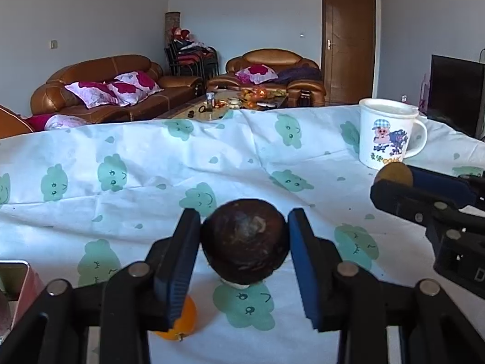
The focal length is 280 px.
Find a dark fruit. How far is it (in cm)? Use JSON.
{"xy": [245, 246], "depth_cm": 10.6}
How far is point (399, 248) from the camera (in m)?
0.230
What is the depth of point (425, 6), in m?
2.174
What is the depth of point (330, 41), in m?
4.003
